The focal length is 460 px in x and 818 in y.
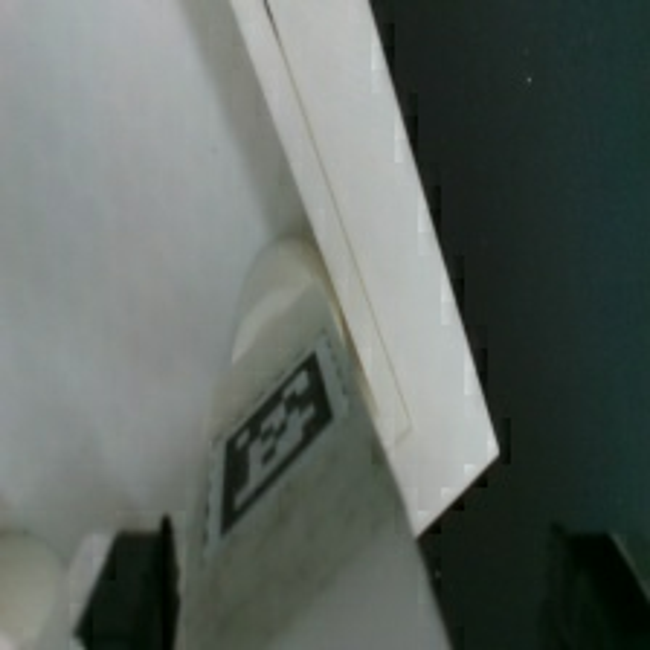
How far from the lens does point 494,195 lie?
149mm

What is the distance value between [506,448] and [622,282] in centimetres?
5.1

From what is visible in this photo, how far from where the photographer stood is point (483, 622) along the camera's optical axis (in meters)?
0.190

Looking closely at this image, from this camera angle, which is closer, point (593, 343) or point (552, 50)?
point (552, 50)

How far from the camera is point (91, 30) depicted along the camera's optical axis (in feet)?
0.418

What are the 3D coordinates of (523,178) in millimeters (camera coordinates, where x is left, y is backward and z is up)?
(-63, -149, 26)

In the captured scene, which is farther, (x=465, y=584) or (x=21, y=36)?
(x=465, y=584)

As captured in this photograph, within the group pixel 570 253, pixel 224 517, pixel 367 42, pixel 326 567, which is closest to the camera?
pixel 326 567

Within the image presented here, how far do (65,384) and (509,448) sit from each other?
0.155m

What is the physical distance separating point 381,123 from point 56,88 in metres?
0.092

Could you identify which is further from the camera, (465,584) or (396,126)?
(465,584)

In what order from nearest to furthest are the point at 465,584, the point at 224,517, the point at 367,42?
1. the point at 224,517
2. the point at 367,42
3. the point at 465,584

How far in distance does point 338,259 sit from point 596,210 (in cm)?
9.4

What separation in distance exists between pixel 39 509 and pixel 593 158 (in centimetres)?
19.8

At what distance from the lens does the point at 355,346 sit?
0.128 m

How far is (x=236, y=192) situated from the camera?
5.51 inches

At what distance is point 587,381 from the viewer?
16.8 cm

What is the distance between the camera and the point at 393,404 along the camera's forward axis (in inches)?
5.15

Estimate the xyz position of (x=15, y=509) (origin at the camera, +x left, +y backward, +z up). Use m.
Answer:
(0.108, -0.158, -0.037)

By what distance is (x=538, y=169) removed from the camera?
14.9 centimetres

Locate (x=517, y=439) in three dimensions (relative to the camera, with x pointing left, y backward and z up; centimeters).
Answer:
(-7.0, -17.1, -2.5)

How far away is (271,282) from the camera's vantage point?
0.125m

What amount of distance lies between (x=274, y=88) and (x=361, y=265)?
0.110 feet
